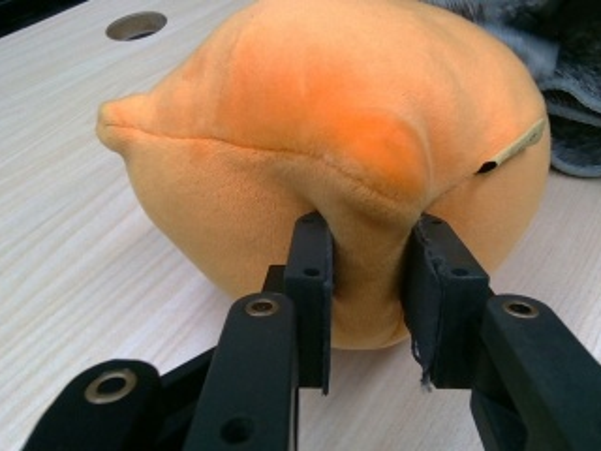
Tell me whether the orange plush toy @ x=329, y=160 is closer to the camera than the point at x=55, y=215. Yep
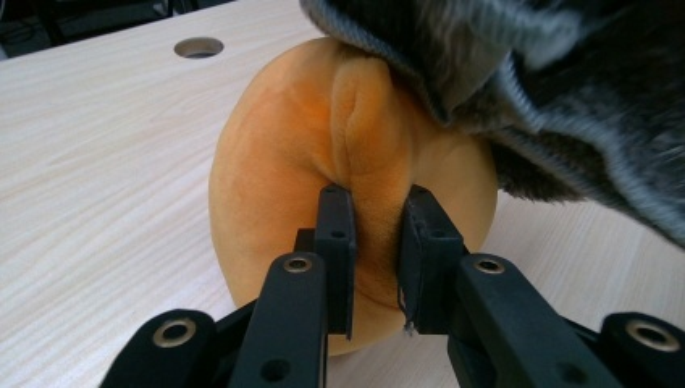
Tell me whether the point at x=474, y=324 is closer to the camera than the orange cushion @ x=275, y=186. Yep
